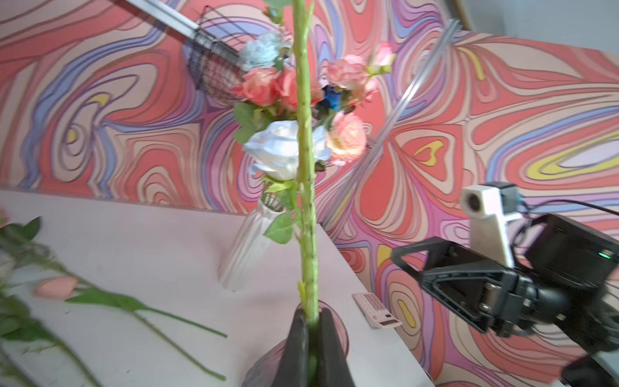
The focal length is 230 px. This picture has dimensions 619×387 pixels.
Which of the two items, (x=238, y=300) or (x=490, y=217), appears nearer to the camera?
(x=490, y=217)

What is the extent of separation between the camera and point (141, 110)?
0.566m

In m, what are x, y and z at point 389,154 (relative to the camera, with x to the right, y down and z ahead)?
(0.347, -0.158, 0.991)

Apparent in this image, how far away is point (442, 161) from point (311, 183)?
2.918 feet

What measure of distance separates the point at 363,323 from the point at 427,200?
1.527 feet

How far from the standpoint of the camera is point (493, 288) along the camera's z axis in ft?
0.739

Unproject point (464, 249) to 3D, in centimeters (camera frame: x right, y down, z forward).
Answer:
(18.7, 6.3, 27.4)

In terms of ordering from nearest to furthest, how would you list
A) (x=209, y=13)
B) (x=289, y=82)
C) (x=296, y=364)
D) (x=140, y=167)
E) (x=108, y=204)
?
(x=296, y=364)
(x=289, y=82)
(x=209, y=13)
(x=108, y=204)
(x=140, y=167)

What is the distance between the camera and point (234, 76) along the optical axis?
62.5cm

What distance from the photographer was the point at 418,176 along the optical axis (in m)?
0.881

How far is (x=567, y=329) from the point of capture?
272 millimetres

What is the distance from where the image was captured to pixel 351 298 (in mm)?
806

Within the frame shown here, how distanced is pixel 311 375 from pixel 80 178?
76.8 cm

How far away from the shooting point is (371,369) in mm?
613

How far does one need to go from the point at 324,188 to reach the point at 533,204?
70.5 centimetres

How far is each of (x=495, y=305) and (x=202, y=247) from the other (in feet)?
2.094

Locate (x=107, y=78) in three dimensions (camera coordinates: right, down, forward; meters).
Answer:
(-0.445, -0.238, 0.504)

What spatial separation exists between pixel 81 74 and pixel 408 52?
97.8 centimetres

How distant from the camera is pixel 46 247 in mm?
437

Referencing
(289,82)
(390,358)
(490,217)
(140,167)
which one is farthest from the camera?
(390,358)

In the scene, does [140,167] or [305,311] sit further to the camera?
[140,167]

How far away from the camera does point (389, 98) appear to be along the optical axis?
942mm

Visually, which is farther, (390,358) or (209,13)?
(390,358)
